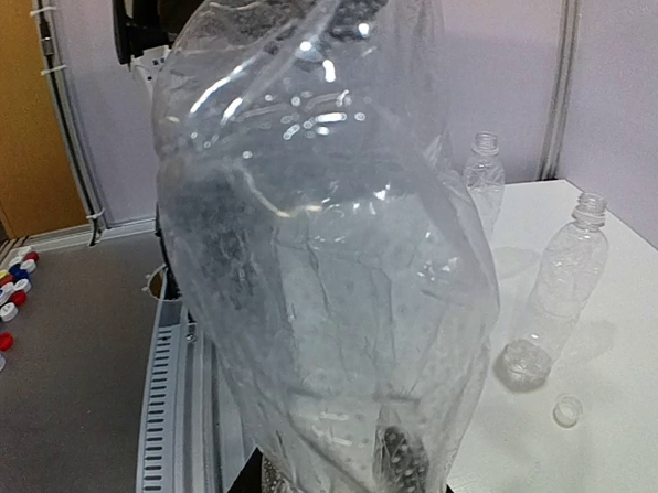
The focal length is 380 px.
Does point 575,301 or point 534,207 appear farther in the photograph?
point 534,207

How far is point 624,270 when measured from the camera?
1.614 ft

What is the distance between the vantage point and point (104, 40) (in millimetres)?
490

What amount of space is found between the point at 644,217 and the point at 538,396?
504 millimetres

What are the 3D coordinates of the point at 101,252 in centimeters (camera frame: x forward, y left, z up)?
(60.5, 41.3, -1.0)

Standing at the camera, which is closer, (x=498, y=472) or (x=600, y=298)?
(x=498, y=472)

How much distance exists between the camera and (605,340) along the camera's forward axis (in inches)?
15.29

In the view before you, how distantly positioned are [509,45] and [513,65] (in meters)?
0.04

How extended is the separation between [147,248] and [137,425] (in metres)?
0.35

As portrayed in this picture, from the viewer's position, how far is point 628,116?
55.5 centimetres

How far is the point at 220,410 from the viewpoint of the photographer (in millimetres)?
355

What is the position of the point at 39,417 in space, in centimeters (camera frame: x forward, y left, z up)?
(32.6, 34.2, -20.3)

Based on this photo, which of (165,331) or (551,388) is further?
(165,331)

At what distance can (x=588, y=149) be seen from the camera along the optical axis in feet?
2.25

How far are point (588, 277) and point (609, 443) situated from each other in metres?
0.18

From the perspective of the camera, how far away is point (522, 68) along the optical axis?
67.0cm

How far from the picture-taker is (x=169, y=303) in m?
0.49
